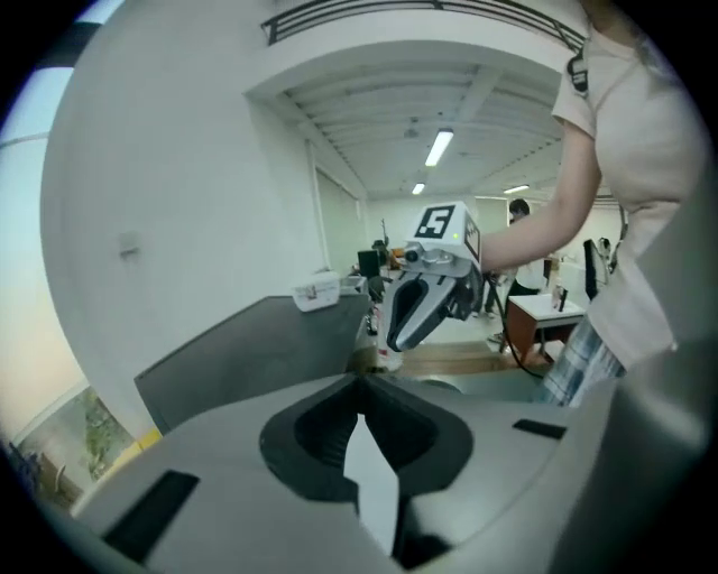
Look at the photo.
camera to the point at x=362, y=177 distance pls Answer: Estimated at 3834 mm.
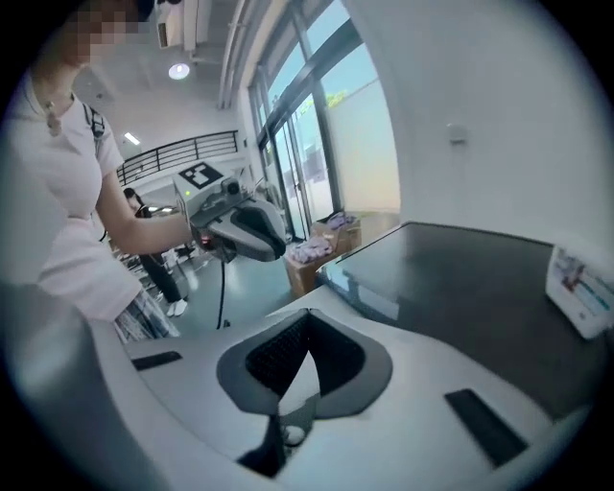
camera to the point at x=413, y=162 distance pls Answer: Estimated at 707 mm.
